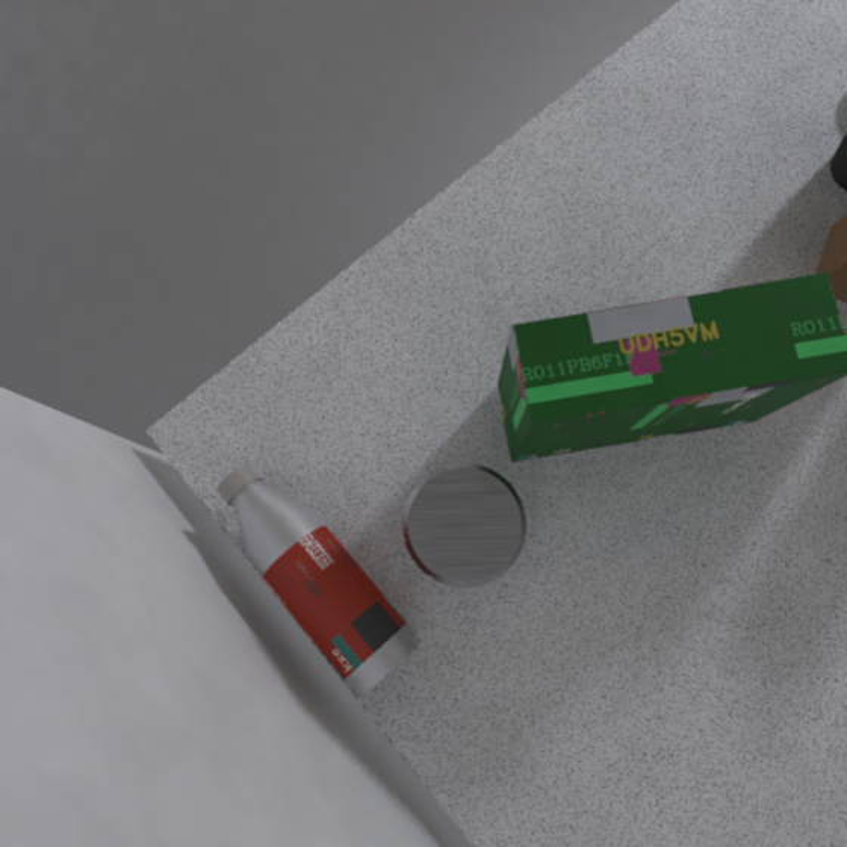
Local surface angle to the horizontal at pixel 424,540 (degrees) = 0
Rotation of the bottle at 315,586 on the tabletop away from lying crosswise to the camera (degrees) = 49
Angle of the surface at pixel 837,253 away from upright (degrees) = 0
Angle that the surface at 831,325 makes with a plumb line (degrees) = 90
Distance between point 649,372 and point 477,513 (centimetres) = 15.5
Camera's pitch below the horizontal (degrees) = 78
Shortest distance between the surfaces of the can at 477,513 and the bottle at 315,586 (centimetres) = 3.0
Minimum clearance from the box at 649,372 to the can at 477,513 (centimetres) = 1.7
